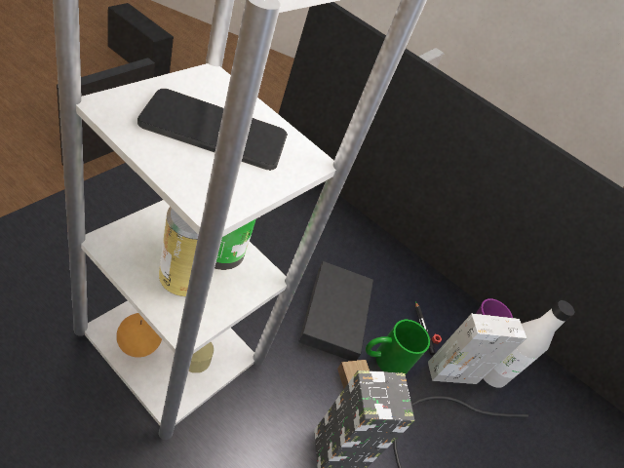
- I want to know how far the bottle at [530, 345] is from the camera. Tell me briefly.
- I'd say 36 inches.
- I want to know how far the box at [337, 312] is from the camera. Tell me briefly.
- I'd say 39 inches.
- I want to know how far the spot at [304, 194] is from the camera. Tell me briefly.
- I'd say 48 inches.
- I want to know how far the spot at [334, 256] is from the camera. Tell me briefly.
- I'd say 44 inches.
